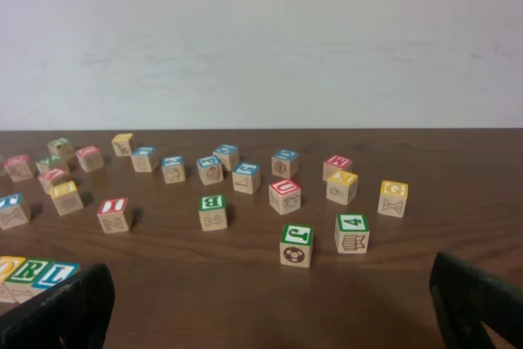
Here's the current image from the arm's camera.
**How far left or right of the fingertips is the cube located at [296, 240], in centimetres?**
right 3.1 centimetres

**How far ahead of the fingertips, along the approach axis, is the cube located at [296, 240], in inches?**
about 7.2 inches

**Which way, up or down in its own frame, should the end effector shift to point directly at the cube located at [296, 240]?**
down

